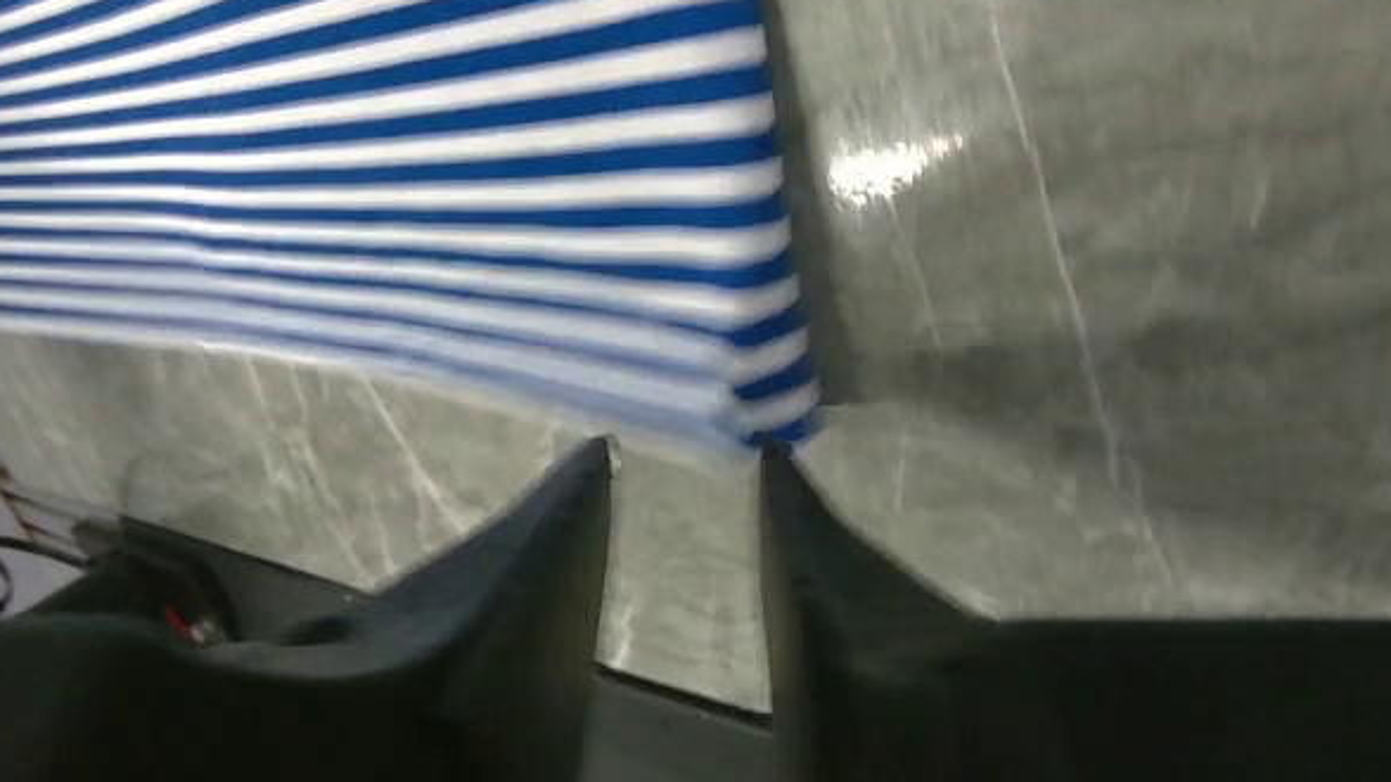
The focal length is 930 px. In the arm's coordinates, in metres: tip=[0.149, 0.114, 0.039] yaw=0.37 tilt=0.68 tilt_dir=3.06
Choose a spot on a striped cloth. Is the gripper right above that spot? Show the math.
Striped cloth: pixel (347, 72)
Spot straight below the gripper: (775, 377)
Error right in the image ≈ -0.113 m
Error up in the image ≈ 0.034 m
Image right, in the arm's axes = (cos(yaw), sin(yaw)) = (cos(0.37), sin(0.37)) = (0.932, 0.362)
Image up, in the arm's axes = (-sin(yaw), cos(yaw)) = (-0.362, 0.932)
Move = error right · image right + error up · image up = -0.113 · (0.932, 0.362) + 0.034 · (-0.362, 0.932) = (-0.118, -0.009) m
Goal = tip + move = (0.149, 0.114) + (-0.118, -0.009) = (0.031, 0.105) m
Distance to move = √((-0.118)² + (-0.009)²) = 0.118 m
Lined up (within 0.02 m)? 0.118 ≥ 0.02, so no
